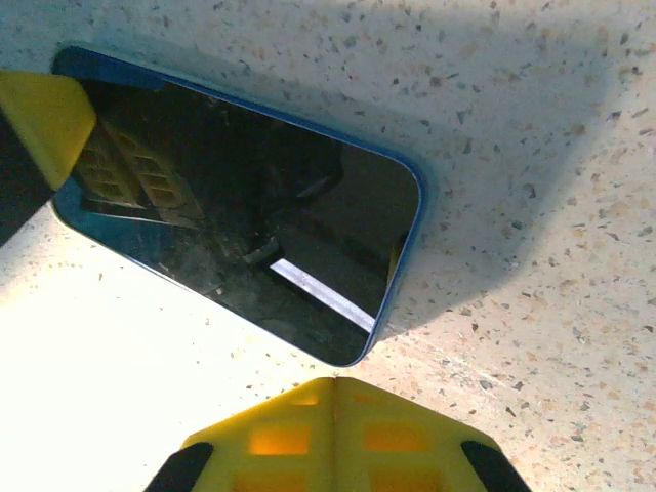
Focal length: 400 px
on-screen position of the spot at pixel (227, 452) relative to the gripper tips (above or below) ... below
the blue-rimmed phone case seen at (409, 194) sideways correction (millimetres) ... right 22
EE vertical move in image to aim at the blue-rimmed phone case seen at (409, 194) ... up
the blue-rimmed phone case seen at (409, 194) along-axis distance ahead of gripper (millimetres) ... 44
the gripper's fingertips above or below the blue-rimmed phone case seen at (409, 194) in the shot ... below
